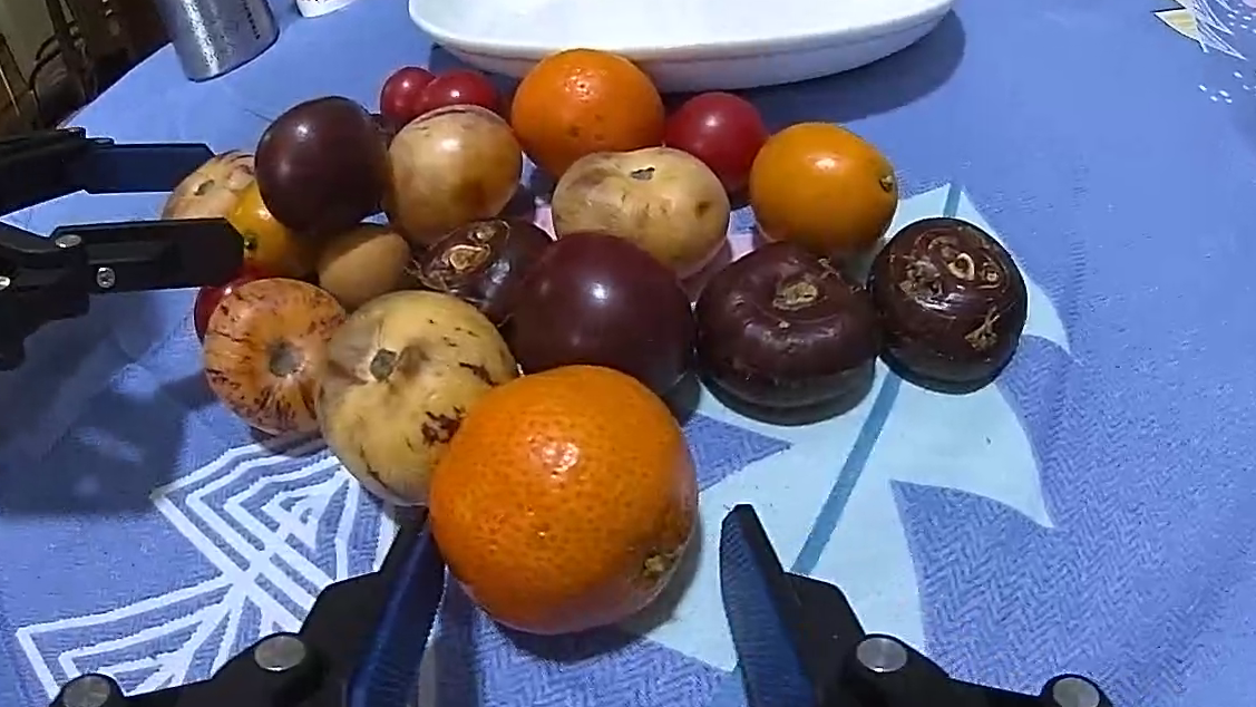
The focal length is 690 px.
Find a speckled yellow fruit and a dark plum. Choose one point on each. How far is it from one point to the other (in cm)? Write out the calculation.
Speckled yellow fruit: pixel (415, 393), depth: about 12.5 cm
Dark plum: pixel (599, 303), depth: about 13.3 cm
Gap across the image: about 3.8 cm
Depth gap = 13.3 - 12.5 = 0.8 cm
Distance = sqrt(gap across the image^2 + depth gap^2) = sqrt(3.8^2 + 0.8^2) = 3.9 cm
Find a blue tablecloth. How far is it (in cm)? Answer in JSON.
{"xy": [1139, 482], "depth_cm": 11.7}
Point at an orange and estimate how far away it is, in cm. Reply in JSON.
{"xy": [565, 499], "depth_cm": 9.9}
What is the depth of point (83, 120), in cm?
36.9
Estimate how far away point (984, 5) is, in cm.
27.8
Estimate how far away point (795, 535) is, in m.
0.130
